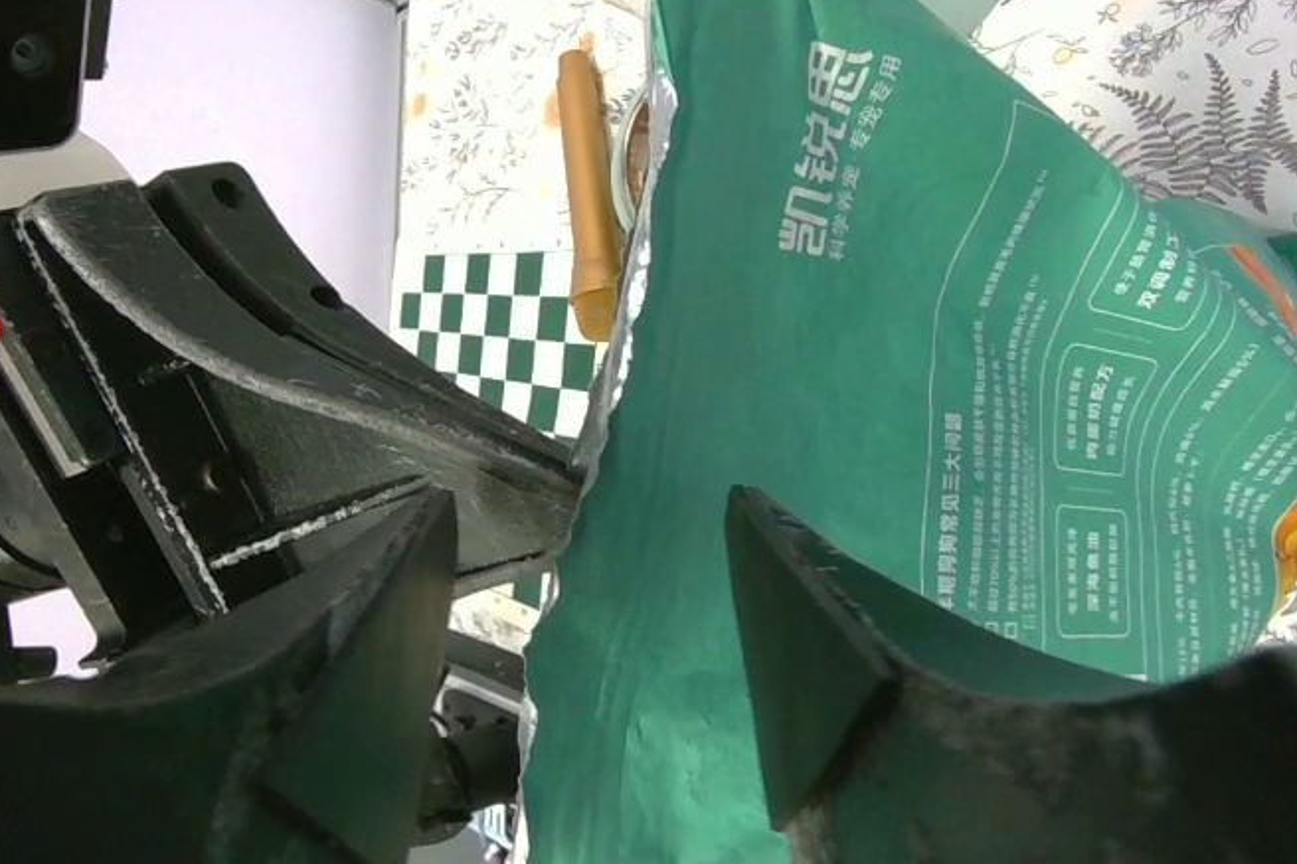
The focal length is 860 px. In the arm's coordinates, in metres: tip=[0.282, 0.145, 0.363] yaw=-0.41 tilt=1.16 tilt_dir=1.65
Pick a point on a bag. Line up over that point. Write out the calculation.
Bag: pixel (967, 348)
Where the gripper would land: (590, 504)
Gap right in the image ≈ 0.039 m
Gap up in the image ≈ 0.029 m
Image right, in the arm's axes = (cos(yaw), sin(yaw)) = (cos(-0.41), sin(-0.41)) = (0.917, -0.399)
Image up, in the arm's axes = (-sin(yaw), cos(yaw)) = (0.399, 0.917)
Move = gap right * image right + gap up * image up = 0.039 * (0.917, -0.399) + 0.029 * (0.399, 0.917) = (0.047, 0.011) m
Goal = tip + move = (0.282, 0.145) + (0.047, 0.011) = (0.329, 0.156) m
Length of the move = sqrt(0.047^2 + 0.011^2) = 0.048 m
Already lined up (within 0.02 m)? 0.048 >= 0.02, so no
